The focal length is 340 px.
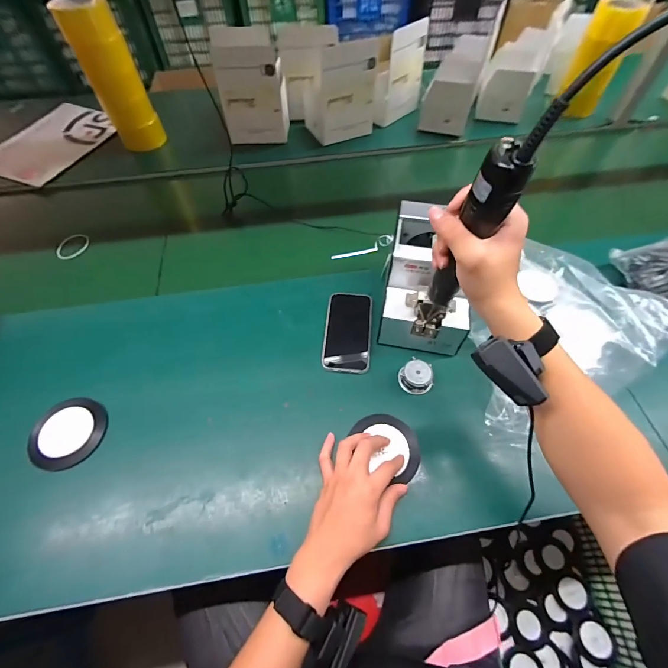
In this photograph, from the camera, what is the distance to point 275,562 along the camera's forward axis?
0.405 m

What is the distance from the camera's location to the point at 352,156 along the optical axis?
0.976 meters

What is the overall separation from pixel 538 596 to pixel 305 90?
1.484 m

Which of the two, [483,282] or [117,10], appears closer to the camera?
[483,282]

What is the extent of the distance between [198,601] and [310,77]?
3.545ft

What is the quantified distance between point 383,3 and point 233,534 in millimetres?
2505

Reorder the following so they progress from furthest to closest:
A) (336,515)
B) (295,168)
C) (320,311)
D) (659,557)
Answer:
(295,168) > (320,311) > (336,515) > (659,557)

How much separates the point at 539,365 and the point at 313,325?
1.121 ft

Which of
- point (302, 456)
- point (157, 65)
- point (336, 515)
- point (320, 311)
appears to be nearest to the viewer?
point (336, 515)

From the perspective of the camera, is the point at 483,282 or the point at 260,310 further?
the point at 260,310

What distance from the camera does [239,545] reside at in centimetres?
41.6

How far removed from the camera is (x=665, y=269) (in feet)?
1.841

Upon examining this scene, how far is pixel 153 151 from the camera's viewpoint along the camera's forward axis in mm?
918

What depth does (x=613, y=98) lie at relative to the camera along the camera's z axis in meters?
0.889

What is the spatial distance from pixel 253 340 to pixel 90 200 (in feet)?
2.297

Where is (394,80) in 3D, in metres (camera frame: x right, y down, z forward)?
(0.150, -0.633, 0.859)

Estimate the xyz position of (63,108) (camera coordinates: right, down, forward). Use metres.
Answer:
(-0.776, -0.647, 0.986)

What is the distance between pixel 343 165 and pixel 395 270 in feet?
2.025

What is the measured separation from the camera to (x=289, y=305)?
611 millimetres

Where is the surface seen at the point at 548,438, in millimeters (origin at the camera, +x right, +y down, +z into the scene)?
(216, 105, 347)

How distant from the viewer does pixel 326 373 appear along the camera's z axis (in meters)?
0.529

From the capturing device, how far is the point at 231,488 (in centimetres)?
45.1

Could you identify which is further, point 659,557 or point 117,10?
point 117,10
